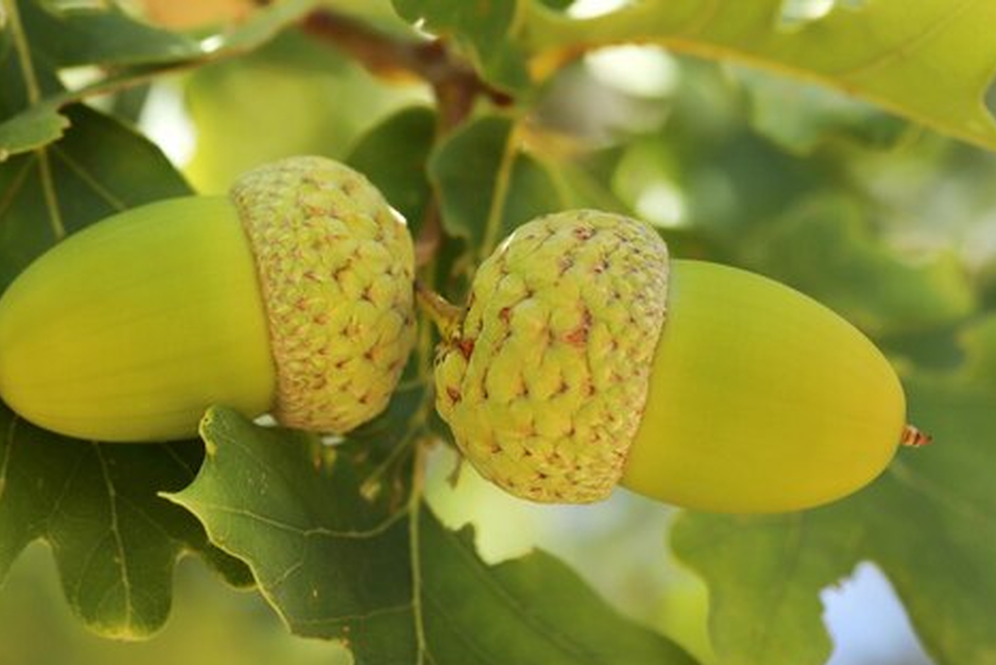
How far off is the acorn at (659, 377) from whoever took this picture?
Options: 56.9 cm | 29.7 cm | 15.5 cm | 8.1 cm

15.5 cm

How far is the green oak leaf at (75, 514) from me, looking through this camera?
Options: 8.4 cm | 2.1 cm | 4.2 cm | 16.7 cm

16.7 cm

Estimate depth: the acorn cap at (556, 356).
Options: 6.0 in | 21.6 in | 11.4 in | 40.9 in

6.0 in

